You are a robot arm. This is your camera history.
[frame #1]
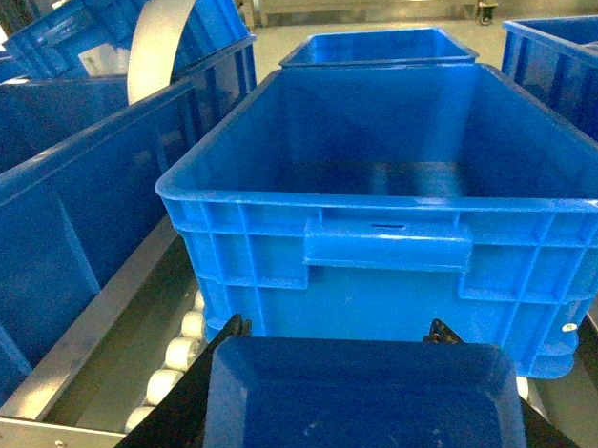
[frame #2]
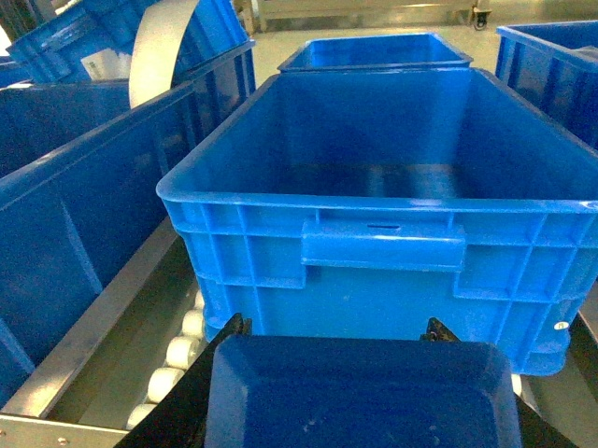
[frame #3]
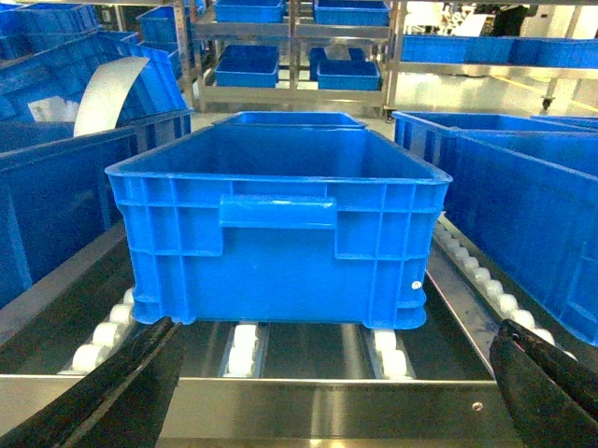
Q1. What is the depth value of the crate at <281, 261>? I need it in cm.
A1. approx. 35.9 centimeters

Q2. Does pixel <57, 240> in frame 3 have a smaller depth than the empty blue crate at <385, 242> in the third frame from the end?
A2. no

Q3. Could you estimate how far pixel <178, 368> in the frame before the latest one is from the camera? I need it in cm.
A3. approx. 35.1 centimeters

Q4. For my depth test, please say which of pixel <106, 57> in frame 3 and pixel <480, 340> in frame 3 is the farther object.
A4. pixel <106, 57> in frame 3

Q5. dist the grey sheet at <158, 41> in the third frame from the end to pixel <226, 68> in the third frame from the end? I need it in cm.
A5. approx. 27.5 centimeters

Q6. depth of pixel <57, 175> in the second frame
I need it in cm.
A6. approx. 33.2 centimeters

